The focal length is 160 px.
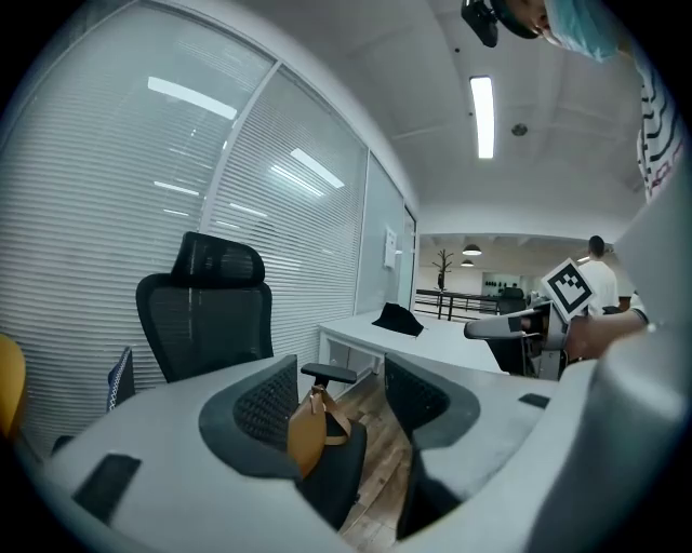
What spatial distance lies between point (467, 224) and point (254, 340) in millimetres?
3565

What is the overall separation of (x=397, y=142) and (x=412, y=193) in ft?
3.11

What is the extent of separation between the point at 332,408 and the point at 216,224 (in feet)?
2.66

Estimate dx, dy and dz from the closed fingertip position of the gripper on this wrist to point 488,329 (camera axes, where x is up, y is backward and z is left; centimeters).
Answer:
(-1.8, -6.1, -18.3)

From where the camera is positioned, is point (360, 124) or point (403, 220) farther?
point (403, 220)

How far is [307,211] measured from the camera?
89.6cm

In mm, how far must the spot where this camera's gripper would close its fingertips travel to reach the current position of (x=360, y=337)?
785

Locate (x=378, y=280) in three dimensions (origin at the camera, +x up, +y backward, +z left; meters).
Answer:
(-0.042, -1.702, -0.361)

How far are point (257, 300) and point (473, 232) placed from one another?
3450 mm

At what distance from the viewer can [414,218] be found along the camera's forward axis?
284.5cm

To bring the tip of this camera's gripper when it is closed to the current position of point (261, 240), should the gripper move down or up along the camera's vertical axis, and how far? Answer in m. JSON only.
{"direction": "up", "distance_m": 0.219}

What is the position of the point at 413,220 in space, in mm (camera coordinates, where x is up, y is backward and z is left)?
(1087, -2956, -1339)

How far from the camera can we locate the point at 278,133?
2.188ft

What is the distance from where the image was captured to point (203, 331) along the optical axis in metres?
0.41

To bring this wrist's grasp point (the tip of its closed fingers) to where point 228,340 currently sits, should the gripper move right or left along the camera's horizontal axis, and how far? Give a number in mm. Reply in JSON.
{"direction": "left", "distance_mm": 423}

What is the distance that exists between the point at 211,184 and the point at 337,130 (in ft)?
3.53

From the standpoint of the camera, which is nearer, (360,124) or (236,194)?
(236,194)

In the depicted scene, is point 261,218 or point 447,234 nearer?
point 261,218

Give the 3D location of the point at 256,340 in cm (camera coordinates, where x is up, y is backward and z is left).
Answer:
(-26.7, -60.1, 36.4)

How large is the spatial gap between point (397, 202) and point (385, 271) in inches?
40.09

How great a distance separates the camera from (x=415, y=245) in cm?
303.3

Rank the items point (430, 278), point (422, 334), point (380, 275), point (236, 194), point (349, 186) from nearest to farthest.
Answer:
point (236, 194), point (422, 334), point (349, 186), point (380, 275), point (430, 278)

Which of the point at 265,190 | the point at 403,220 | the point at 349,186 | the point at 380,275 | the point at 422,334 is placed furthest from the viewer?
the point at 403,220

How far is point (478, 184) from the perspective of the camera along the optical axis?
2365mm

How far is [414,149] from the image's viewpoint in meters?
2.20

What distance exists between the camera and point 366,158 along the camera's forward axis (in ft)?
4.53

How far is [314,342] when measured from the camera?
39.40 inches
